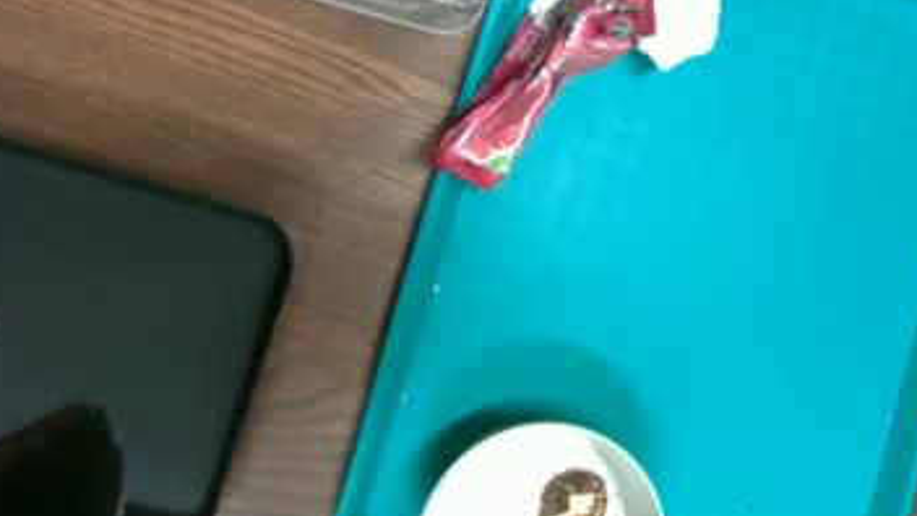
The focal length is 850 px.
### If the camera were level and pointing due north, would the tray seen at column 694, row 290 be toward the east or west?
east

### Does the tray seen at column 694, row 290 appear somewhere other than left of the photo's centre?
yes

